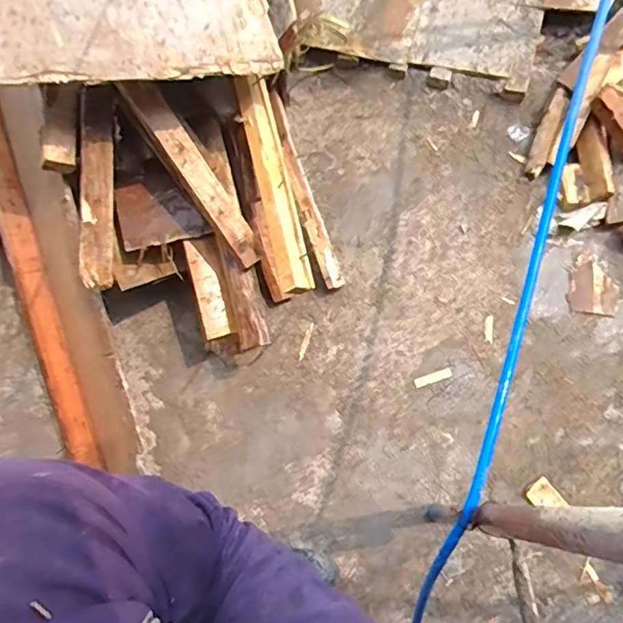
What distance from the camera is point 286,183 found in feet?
3.843

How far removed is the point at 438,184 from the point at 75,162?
1055 millimetres

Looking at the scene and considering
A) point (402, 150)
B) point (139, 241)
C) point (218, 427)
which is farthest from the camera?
point (402, 150)

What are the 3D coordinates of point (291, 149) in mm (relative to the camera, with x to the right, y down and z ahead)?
(-56, -453, 1476)

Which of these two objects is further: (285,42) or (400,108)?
(400,108)

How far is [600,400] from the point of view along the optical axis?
1396 mm

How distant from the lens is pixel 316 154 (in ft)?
5.676

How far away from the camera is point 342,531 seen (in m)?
1.336

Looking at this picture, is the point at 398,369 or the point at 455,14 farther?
the point at 455,14

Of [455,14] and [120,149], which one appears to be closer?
[120,149]

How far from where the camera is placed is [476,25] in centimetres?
173.6

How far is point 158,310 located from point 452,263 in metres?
0.878

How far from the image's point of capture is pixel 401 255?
62.14 inches

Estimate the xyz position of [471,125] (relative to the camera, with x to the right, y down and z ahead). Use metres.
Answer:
(0.513, -0.599, 1.701)

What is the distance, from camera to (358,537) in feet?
4.341

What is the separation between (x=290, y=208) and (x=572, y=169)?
0.952 meters

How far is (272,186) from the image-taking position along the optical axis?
45.42 inches

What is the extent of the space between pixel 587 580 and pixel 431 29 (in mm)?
1673

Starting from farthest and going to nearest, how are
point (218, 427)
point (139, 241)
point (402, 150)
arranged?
1. point (402, 150)
2. point (218, 427)
3. point (139, 241)

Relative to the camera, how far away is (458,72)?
5.572 feet

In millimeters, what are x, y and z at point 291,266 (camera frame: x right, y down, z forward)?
(-43, -94, 1115)

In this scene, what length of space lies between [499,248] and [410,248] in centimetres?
26.4

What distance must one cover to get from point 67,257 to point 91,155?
0.836 ft
